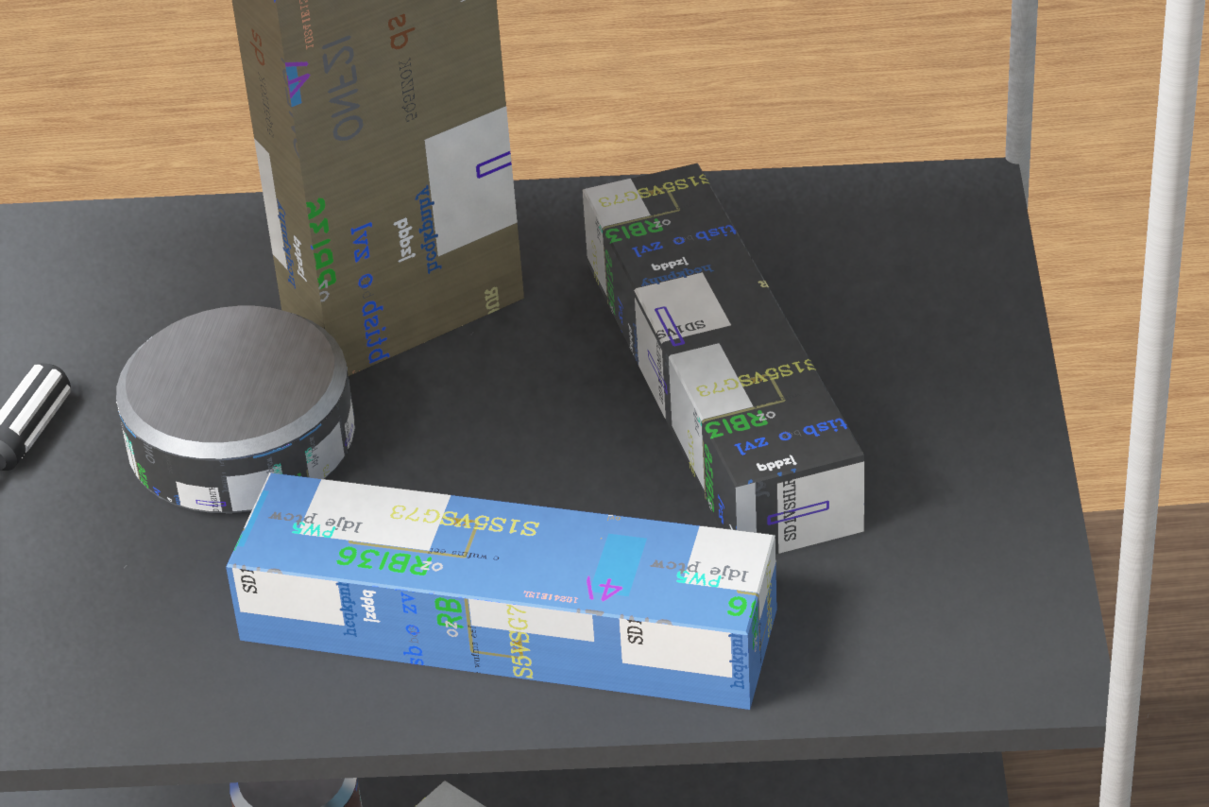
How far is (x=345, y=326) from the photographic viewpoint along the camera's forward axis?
113.4 centimetres

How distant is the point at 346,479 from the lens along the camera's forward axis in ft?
3.632

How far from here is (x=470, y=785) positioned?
4.645 feet

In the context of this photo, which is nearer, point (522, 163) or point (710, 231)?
point (710, 231)

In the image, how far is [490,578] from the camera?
1.010 m

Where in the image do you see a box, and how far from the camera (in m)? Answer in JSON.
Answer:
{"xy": [506, 589], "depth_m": 1.006}

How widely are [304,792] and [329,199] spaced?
10.90 inches

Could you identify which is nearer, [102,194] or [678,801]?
[678,801]

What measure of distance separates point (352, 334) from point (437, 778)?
348 mm

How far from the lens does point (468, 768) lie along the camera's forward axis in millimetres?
1008

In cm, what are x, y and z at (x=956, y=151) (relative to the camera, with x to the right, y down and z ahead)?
(38.5, -27.6, 328.7)

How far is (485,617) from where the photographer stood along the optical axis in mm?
1009

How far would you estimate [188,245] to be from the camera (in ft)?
3.995

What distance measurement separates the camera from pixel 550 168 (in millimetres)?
3304

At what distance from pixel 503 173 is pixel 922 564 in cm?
22.2

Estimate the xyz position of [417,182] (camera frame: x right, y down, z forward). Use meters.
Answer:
(-0.070, -0.082, 1.115)

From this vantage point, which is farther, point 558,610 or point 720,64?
point 720,64

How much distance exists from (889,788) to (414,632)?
0.439 metres
